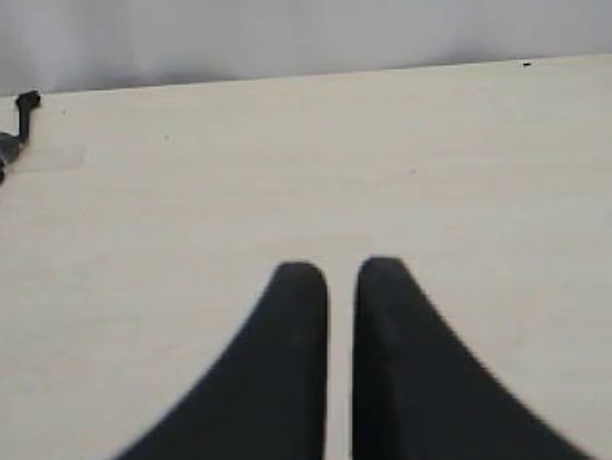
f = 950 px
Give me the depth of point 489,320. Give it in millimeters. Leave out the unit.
472
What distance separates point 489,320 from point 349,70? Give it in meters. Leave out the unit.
0.330
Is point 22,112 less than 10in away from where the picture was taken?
No.
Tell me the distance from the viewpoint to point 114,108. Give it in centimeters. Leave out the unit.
71.7
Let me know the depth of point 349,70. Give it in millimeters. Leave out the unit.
749
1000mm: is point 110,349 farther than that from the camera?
No.
